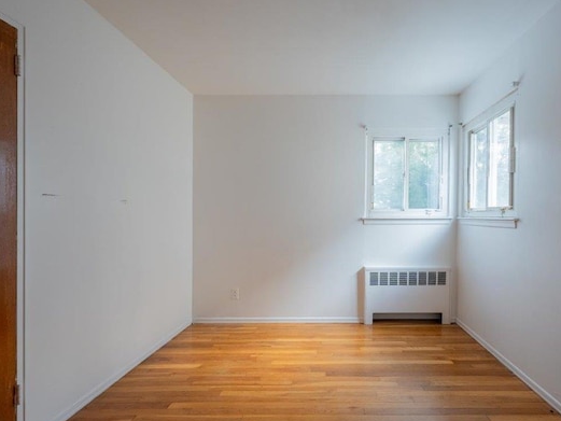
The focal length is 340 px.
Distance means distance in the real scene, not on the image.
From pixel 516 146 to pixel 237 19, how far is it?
2267mm

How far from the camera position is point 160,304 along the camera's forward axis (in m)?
3.19

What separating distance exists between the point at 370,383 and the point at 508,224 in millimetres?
1623

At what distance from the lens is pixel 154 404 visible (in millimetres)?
2211

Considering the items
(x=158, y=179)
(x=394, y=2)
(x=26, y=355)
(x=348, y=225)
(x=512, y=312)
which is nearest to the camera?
(x=26, y=355)

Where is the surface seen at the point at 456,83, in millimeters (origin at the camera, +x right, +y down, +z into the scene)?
(1784, -1291, 3394)

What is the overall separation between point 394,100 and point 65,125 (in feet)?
10.4

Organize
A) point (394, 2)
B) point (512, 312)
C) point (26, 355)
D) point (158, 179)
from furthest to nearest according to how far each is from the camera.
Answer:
1. point (158, 179)
2. point (512, 312)
3. point (394, 2)
4. point (26, 355)

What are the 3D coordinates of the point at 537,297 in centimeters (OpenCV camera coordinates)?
(176, 59, 228)

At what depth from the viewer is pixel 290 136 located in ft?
12.6

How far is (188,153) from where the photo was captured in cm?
378

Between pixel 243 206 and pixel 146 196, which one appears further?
pixel 243 206

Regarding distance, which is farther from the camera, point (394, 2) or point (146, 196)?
point (146, 196)

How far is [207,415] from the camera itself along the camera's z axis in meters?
2.08

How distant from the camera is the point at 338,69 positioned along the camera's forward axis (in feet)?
10.1

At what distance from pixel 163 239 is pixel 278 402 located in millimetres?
1779

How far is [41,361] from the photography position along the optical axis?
72.8 inches

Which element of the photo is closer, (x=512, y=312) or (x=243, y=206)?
(x=512, y=312)

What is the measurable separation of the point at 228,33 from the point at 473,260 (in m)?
3.03

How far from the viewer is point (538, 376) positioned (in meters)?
2.25

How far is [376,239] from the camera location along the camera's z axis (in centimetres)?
379

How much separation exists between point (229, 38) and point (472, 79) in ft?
7.78

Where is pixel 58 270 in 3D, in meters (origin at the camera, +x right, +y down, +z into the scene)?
(-1.27, 0.34, 1.97)
